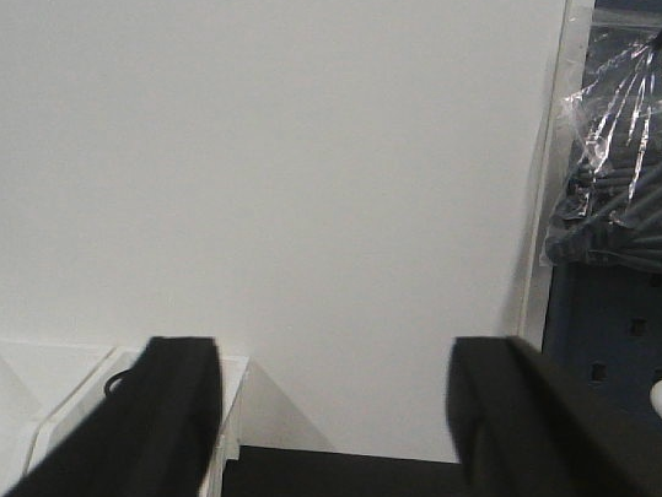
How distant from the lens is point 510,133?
2.200ft

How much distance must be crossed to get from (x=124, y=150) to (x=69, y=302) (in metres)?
0.19

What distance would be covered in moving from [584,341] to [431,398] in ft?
0.60

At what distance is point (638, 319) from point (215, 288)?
1.550 feet

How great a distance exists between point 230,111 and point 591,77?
0.38 metres

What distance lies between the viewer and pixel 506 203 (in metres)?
0.69

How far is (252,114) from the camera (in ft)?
2.19

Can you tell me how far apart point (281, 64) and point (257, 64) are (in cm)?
2.7

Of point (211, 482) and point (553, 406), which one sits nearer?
point (553, 406)

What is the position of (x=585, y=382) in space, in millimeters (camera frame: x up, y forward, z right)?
(-149, 693, 283)

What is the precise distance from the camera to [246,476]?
0.69m

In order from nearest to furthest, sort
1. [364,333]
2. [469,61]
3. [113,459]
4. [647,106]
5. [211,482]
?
[113,459] < [211,482] < [647,106] < [469,61] < [364,333]

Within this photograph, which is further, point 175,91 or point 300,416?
point 300,416

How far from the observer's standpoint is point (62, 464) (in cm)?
7.9

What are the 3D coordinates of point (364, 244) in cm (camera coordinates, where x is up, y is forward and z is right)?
(0.4, 69.7, 3.8)

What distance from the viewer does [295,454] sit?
738 millimetres

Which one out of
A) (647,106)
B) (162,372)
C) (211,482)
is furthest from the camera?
(647,106)

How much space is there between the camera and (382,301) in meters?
0.71

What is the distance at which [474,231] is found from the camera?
0.69 metres

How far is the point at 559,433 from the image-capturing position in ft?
0.28

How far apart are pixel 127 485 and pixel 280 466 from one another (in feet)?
2.22

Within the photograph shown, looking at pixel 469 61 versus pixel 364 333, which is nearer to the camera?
pixel 469 61

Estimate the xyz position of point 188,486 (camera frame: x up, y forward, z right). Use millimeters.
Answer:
(-34, 90, -20)
